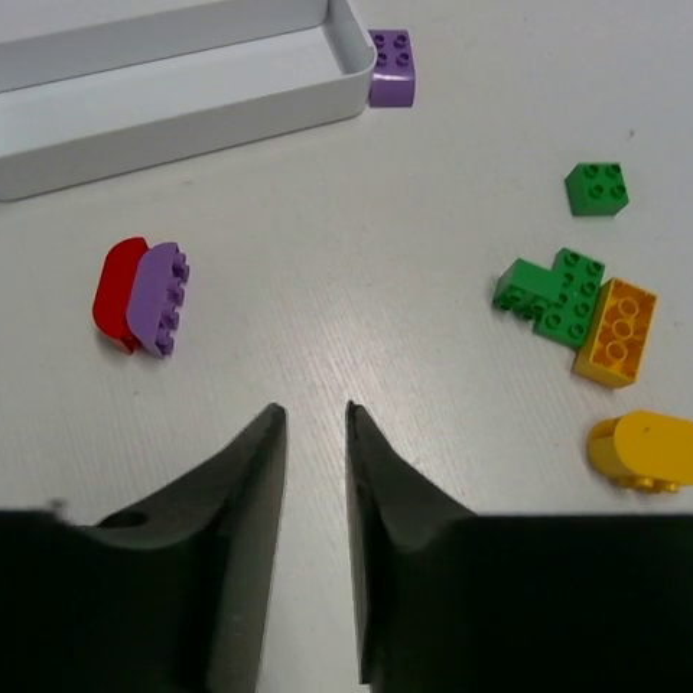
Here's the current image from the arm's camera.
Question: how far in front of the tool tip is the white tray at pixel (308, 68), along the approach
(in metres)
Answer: Roughly 0.340 metres

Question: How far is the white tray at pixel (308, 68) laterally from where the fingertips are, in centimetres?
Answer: 1.9 centimetres to the left

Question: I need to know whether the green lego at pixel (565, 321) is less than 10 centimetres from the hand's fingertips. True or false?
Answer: False

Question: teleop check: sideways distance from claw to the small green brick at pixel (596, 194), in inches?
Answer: 7.0 inches to the right

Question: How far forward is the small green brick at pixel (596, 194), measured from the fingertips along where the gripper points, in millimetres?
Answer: Roughly 244 millimetres

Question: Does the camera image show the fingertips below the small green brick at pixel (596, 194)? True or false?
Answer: True

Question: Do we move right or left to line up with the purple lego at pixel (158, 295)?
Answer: Left

